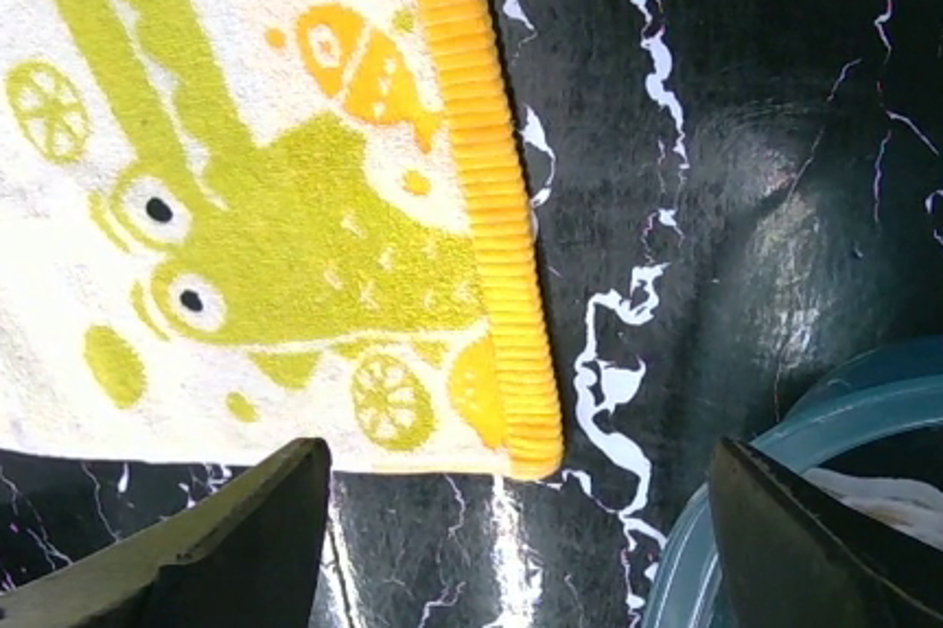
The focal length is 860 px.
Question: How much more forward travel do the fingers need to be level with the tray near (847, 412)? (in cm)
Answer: about 2.0 cm

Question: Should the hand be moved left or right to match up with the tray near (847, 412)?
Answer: right

